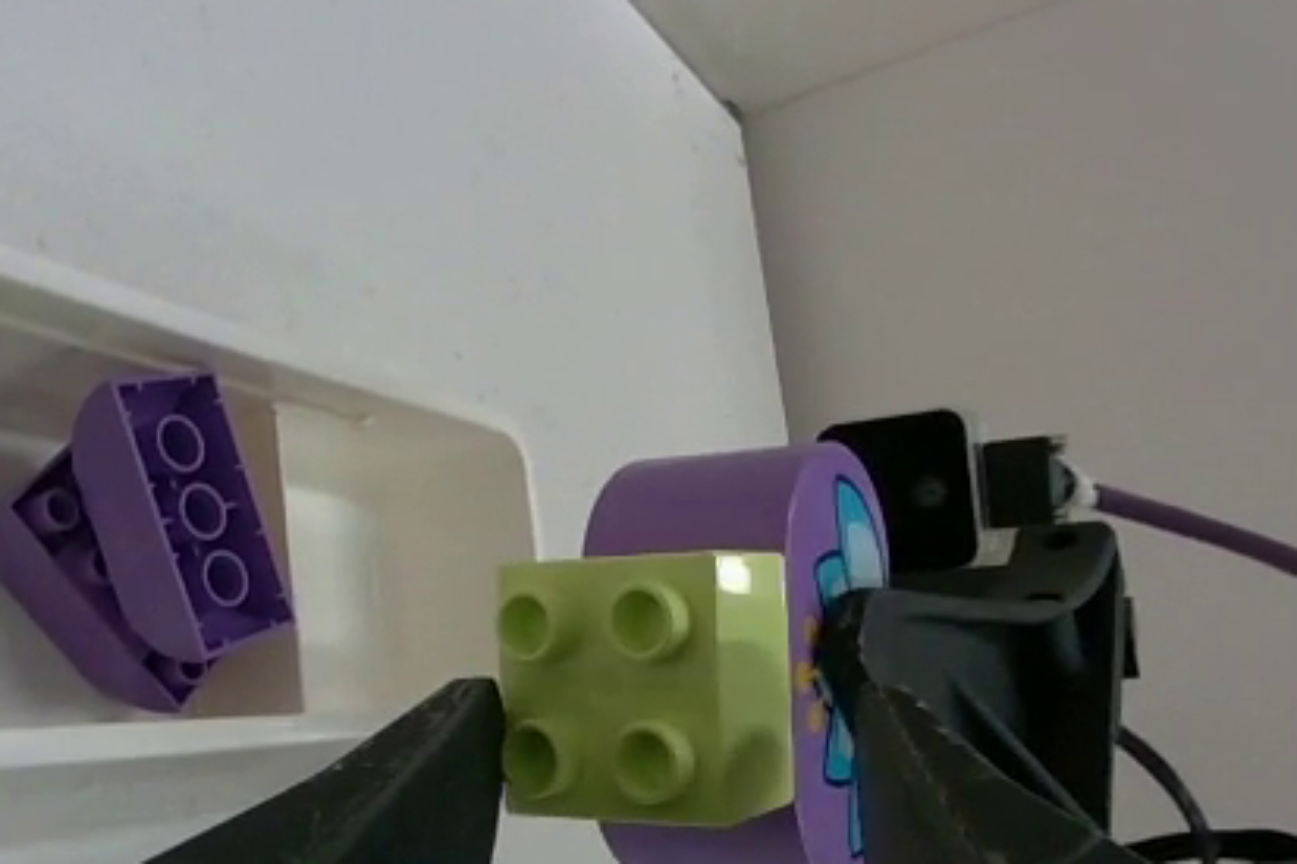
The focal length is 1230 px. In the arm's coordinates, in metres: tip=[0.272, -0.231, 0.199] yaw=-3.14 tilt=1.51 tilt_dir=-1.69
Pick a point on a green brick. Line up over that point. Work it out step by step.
Green brick: at (639, 689)
Where the gripper would land: (696, 707)
Error right in the image ~ -0.009 m
Error up in the image ~ -0.001 m
Image right, in the arm's axes = (cos(yaw), sin(yaw)) = (cos(-3.14), sin(-3.14)) = (-1.000, -0.002)
Image up, in the arm's axes = (-sin(yaw), cos(yaw)) = (0.002, -1.000)
Move = error right * image right + error up * image up = -0.009 * (-1.000, -0.002) + (-0.001) * (0.002, -1.000) = (0.009, 0.001) m
Target = tip + move = (0.272, -0.231) + (0.009, 0.001) = (0.281, -0.230) m
Distance to move = sqrt(0.009**2 + 0.001**2) = 0.009 m
Lined up before the move (within 0.02 m)? 0.009 < 0.02, so yes
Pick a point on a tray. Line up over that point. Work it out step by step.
Tray: at (205, 331)
Where the gripper would land: (696, 707)
Error right in the image ~ 0.013 m (measured in the arm's xy plane; from this camera angle, the point appears left of the landing spot)
Error up in the image ~ 0.125 m
Image right, in the arm's axes = (cos(yaw), sin(yaw)) = (cos(-3.14), sin(-3.14)) = (-1.000, -0.002)
Image up, in the arm's axes = (-sin(yaw), cos(yaw)) = (0.002, -1.000)
Move = error right * image right + error up * image up = 0.013 * (-1.000, -0.002) + 0.125 * (0.002, -1.000) = (-0.013, -0.125) m
Target = tip + move = (0.272, -0.231) + (-0.013, -0.125) = (0.259, -0.356) m
Distance to move = sqrt((-0.013)**2 + (-0.125)**2) = 0.126 m
Lined up before the move (within 0.02 m)? 0.126 >= 0.02, so no
